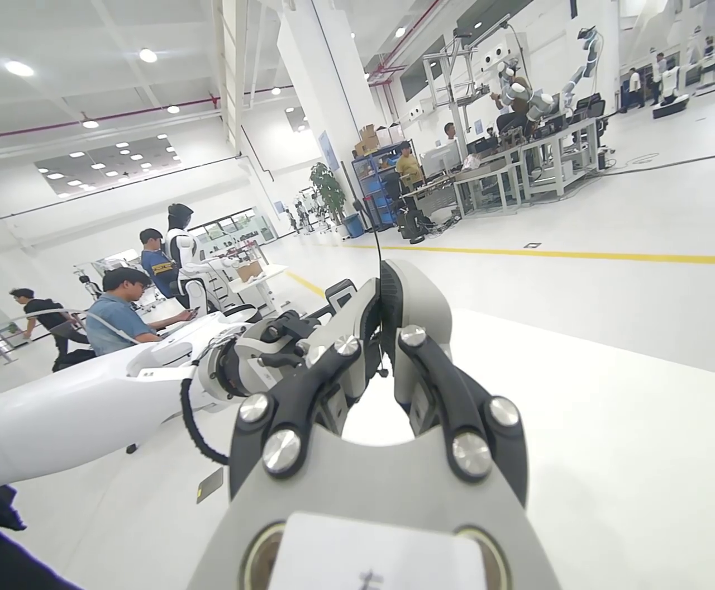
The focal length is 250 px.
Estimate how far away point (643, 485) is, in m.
0.274
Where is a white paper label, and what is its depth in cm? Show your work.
Location: (324, 552)
Edge pixels: (279, 551), (480, 551)
Apparent size = 480 - 279 = 201 px
Actual size ≈ 3.7 cm
Distance from the camera = focal length * actual size / apparent size = 250 * 3.7 / 201 = 4.6 cm
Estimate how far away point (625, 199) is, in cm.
251.9
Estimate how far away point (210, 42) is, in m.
4.419
